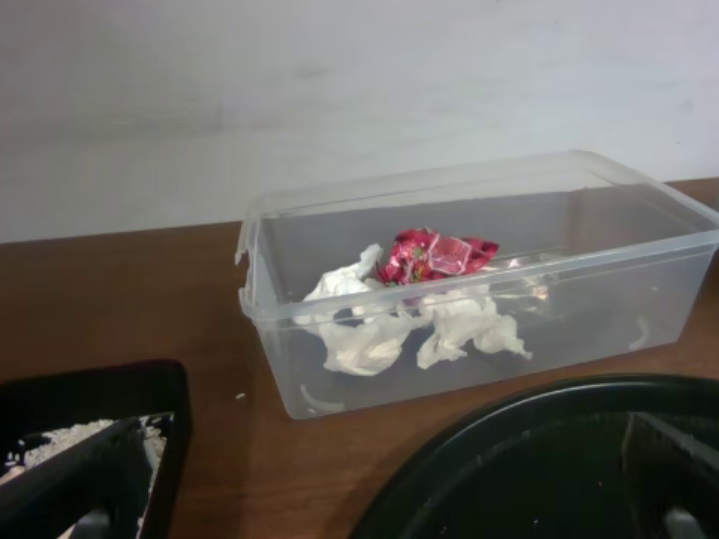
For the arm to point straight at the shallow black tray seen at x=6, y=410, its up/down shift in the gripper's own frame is 0.15 m down.
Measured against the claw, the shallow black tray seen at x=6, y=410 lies left.
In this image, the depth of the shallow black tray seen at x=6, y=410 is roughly 0.31 m.
